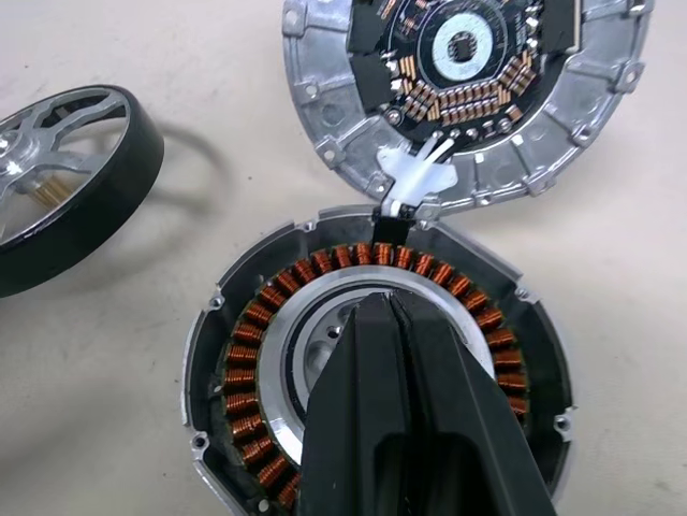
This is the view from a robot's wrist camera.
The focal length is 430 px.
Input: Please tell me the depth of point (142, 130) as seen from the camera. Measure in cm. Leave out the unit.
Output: 13
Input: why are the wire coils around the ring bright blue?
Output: they're not blue, they're copper-orange
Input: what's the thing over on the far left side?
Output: a spoked rotor with a black rim
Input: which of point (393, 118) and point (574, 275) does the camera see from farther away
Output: point (574, 275)
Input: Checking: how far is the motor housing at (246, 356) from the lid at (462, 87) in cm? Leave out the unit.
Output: 9
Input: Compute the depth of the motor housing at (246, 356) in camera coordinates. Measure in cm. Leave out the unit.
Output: 10
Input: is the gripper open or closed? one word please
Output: closed
